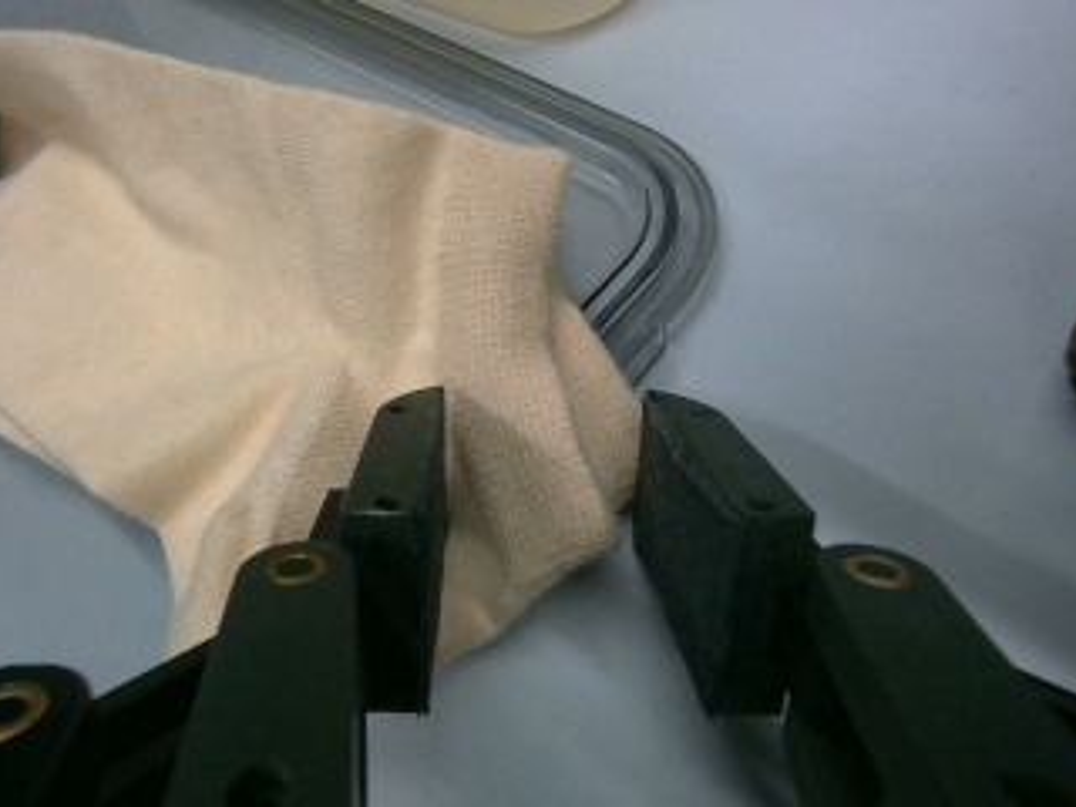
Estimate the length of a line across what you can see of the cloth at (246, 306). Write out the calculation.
Real size ≈ 8.2 cm
Endpoints: (169, 642), (296, 89)
Size in pixels = √((296 − 169)² + (642 − 89)²) = 567 px
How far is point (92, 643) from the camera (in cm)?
12.2
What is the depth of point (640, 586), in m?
0.096
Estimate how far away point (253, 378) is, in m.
0.111
